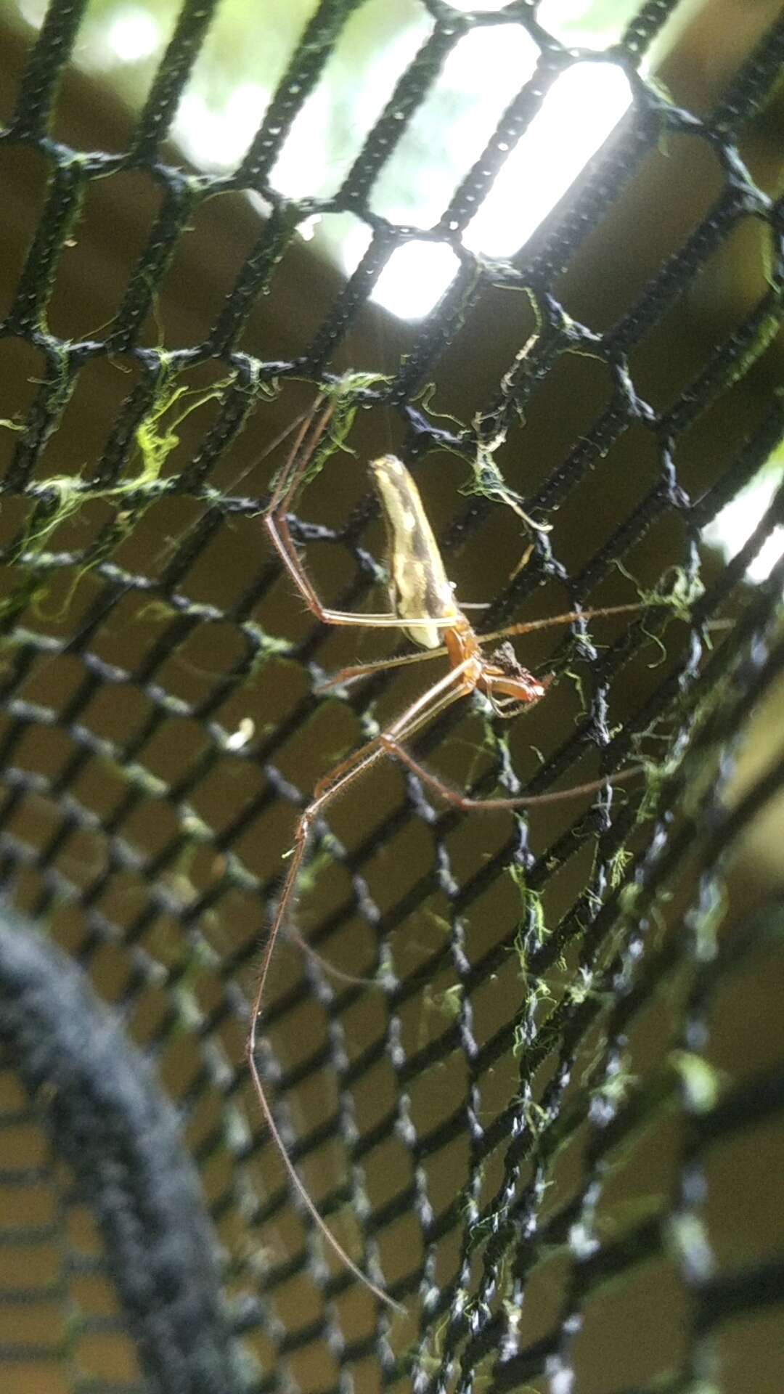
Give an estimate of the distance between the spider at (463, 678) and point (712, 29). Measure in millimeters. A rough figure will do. 28 millimeters
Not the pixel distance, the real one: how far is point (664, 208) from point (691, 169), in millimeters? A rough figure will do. 2 millimeters
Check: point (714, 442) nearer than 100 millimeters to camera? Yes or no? yes
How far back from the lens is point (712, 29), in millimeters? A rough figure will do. 48 millimeters
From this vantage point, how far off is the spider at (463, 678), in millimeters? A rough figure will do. 58 millimeters
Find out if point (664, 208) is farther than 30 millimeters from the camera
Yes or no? yes
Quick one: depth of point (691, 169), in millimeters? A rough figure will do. 50 millimeters
